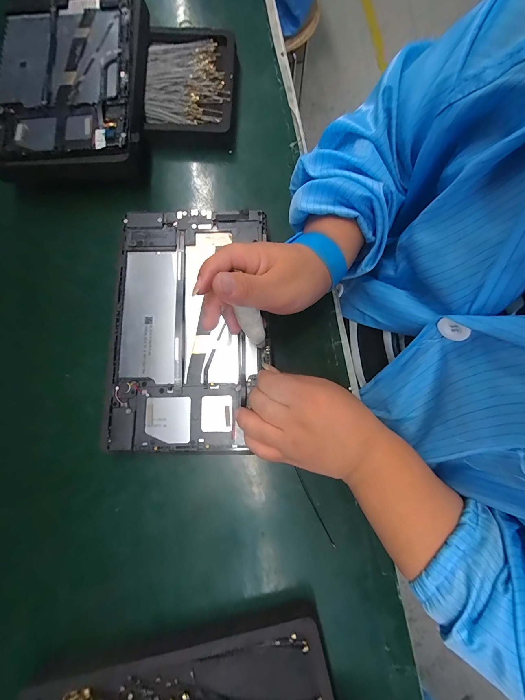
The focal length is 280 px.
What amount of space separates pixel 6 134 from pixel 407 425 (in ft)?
1.623

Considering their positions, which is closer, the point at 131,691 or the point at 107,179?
the point at 131,691

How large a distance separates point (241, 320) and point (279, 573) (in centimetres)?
22.9

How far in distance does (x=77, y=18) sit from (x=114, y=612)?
620 mm

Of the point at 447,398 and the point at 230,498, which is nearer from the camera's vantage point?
the point at 447,398

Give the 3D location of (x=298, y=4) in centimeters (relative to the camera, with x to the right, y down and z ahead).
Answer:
(8.6, -82.3, 66.8)

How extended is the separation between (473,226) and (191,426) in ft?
0.856

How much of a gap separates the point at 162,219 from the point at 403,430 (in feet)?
1.042

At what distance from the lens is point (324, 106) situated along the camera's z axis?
1.309 m

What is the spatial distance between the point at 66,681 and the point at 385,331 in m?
0.402

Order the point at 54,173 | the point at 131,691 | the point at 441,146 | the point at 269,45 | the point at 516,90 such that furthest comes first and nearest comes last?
the point at 269,45, the point at 54,173, the point at 131,691, the point at 441,146, the point at 516,90

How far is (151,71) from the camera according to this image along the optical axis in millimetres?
336

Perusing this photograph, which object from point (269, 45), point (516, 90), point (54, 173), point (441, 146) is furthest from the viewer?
point (269, 45)

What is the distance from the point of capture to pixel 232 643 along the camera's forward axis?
0.229 metres

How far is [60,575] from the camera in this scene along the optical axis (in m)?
0.264

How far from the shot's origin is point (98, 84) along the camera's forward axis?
303mm

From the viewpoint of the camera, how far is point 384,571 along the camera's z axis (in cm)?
25.7

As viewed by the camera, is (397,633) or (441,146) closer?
(441,146)

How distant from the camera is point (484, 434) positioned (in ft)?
0.573

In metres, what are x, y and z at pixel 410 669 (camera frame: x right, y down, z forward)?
(0.129, 0.279, 0.245)

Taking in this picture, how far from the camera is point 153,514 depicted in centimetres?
27.0

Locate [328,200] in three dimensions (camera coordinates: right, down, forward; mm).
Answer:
(56, -127, 238)

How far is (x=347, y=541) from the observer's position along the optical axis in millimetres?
261
